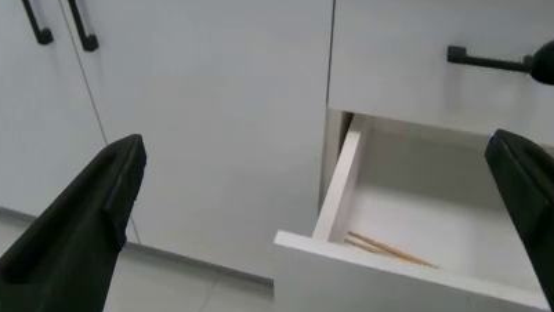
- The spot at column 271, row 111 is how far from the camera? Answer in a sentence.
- Measured from the camera, the spot at column 271, row 111 is 64.4 cm away.
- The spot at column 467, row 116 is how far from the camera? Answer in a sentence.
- Measured from the camera, the spot at column 467, row 116 is 56.1 cm away.
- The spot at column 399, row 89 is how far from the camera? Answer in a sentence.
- Measured from the camera, the spot at column 399, row 89 is 56.5 cm away.
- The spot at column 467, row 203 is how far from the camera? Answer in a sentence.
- Measured from the camera, the spot at column 467, row 203 is 70.5 cm away.
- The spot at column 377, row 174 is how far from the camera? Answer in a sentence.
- Measured from the camera, the spot at column 377, row 174 is 75.2 cm away.
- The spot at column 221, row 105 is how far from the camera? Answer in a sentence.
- Measured from the camera, the spot at column 221, row 105 is 66.6 cm away.
